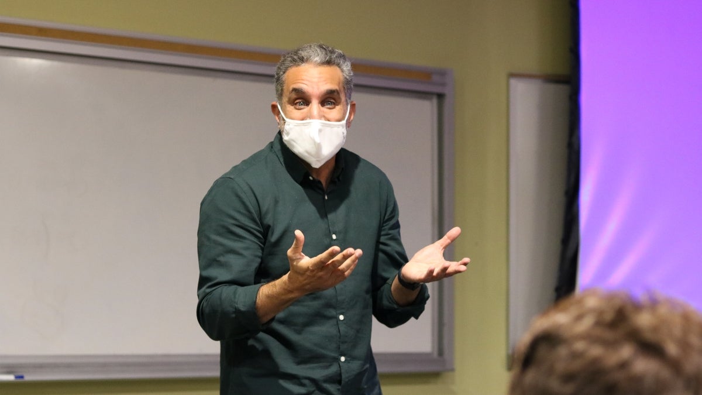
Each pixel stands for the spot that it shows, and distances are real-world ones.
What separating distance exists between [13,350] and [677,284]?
2.68m

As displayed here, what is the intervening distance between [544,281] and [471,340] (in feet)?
1.46

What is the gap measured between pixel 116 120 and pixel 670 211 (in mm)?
2335

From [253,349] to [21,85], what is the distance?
101 inches

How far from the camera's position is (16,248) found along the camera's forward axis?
18.6 feet

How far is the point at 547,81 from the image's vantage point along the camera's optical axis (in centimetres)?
747

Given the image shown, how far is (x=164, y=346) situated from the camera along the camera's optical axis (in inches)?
238

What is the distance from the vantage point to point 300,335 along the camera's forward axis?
11.5ft

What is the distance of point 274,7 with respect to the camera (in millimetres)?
6703

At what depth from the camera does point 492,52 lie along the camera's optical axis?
7.43m

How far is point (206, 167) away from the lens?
6.30 m

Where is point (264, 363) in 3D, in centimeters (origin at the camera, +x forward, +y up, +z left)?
(346, -35, 18)

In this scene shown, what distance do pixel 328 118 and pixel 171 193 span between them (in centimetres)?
250

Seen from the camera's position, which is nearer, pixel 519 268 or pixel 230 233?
pixel 230 233

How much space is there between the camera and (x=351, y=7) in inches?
276

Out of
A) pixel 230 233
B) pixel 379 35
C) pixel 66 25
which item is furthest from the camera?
pixel 379 35

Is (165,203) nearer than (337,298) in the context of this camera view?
No

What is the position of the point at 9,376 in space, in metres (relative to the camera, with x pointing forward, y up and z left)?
(5.56, -0.62, 1.17)

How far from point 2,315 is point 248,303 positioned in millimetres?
2631

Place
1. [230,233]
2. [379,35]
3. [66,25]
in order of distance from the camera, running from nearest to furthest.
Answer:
[230,233] → [66,25] → [379,35]

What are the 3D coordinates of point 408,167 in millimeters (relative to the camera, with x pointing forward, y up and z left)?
(7027, 130, -250)

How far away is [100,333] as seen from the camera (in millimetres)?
5875

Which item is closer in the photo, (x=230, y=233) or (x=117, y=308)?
(x=230, y=233)
